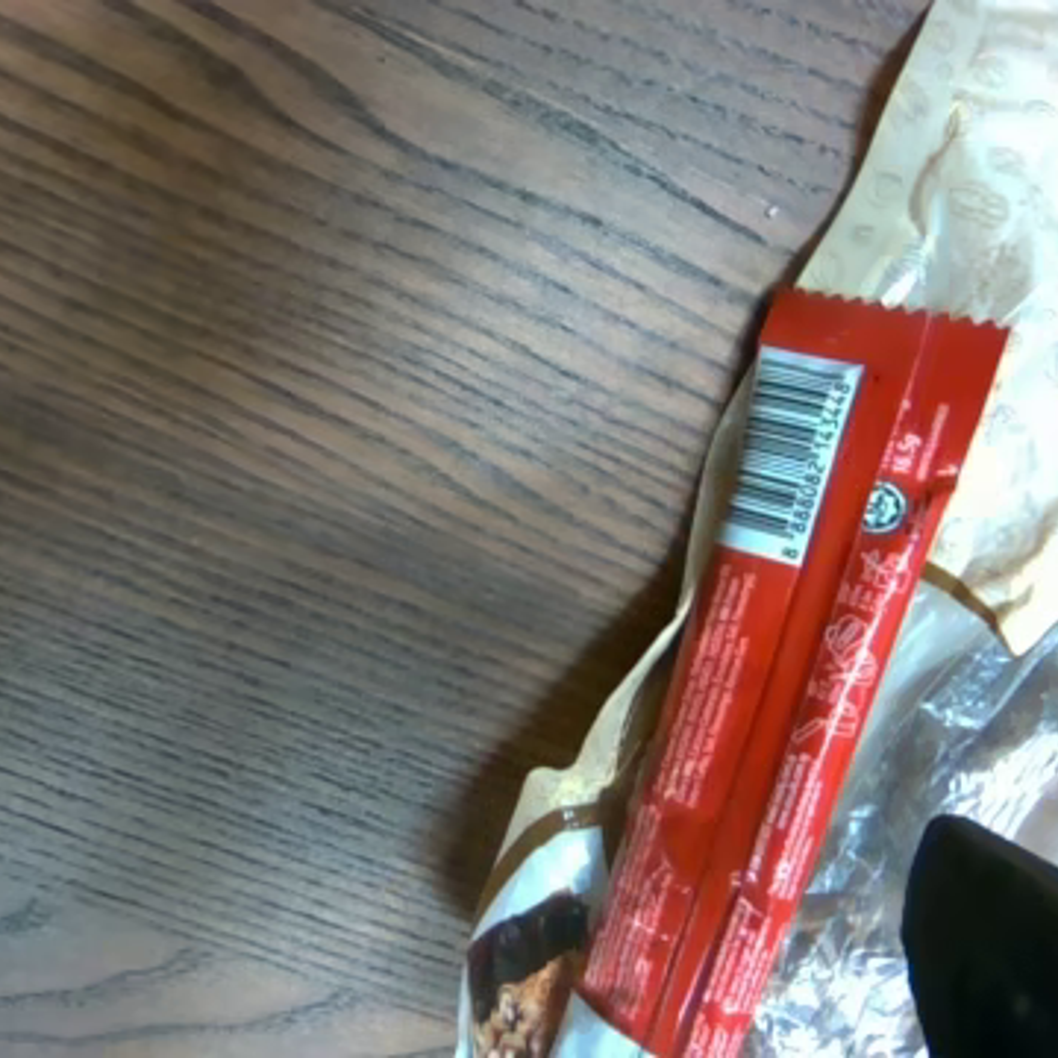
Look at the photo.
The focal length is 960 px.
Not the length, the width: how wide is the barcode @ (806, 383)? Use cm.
1.3 cm
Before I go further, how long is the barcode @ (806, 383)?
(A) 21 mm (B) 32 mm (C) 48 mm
(B)
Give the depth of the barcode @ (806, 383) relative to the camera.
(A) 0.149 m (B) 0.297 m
(A)
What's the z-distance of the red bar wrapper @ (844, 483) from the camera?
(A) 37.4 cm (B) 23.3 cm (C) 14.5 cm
(C)
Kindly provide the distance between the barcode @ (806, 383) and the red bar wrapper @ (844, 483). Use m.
0.017 m
